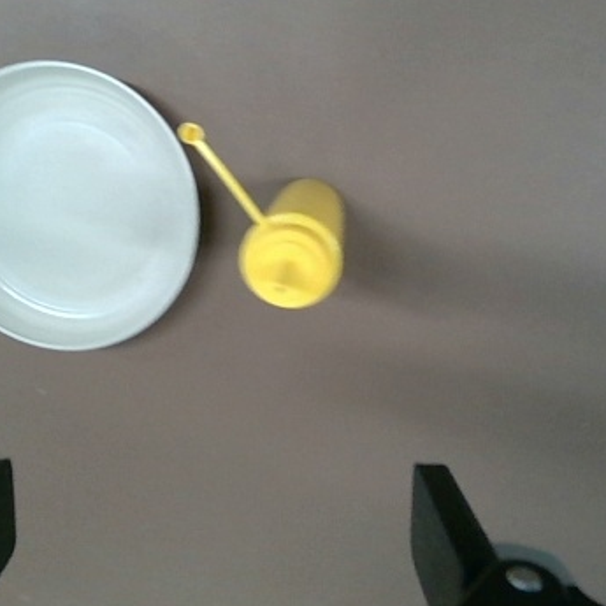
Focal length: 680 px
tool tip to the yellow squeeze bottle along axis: 16 centimetres.
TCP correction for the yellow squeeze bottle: Right 3 centimetres / up 4 centimetres.
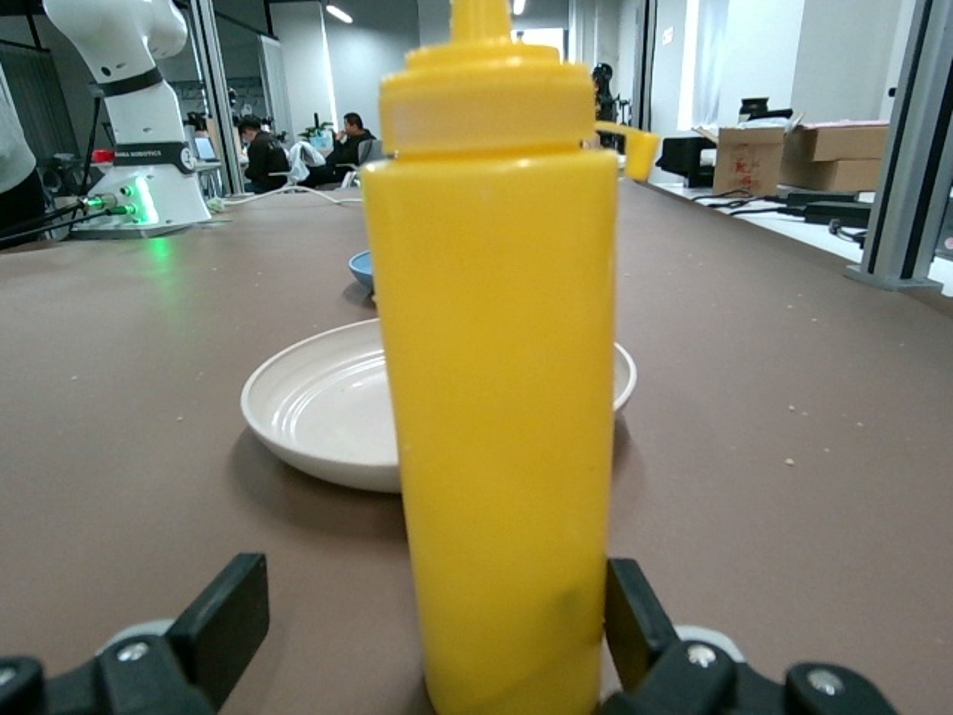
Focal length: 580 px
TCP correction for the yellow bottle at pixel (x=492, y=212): Right 1 centimetre / up 9 centimetres.
